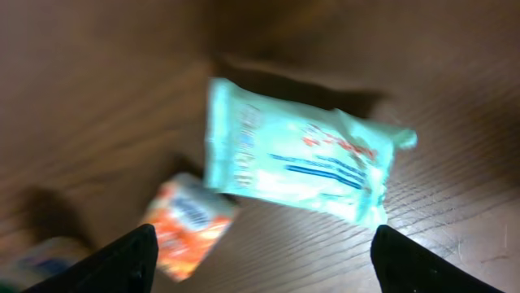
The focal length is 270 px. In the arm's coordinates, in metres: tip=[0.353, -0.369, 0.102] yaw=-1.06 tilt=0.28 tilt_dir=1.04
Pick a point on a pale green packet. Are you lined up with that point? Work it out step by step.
Pale green packet: at (301, 155)
Spot straight below the gripper: (277, 174)
Error right in the image ≈ 0.015 m
Error up in the image ≈ 0.014 m
Image right, in the arm's axes = (cos(yaw), sin(yaw)) = (cos(-1.06), sin(-1.06)) = (0.489, -0.872)
Image up, in the arm's axes = (-sin(yaw), cos(yaw)) = (0.872, 0.489)
Move = error right × image right + error up × image up = 0.015 × (0.489, -0.872) + 0.014 × (0.872, 0.489) = (0.020, -0.006) m
Target = tip + move = (0.353, -0.369) + (0.020, -0.006) = (0.373, -0.375) m
Distance to move = √(0.020² + (-0.006)²) = 0.021 m
Lined up (within 0.02 m)? 0.021 ≥ 0.02, so no
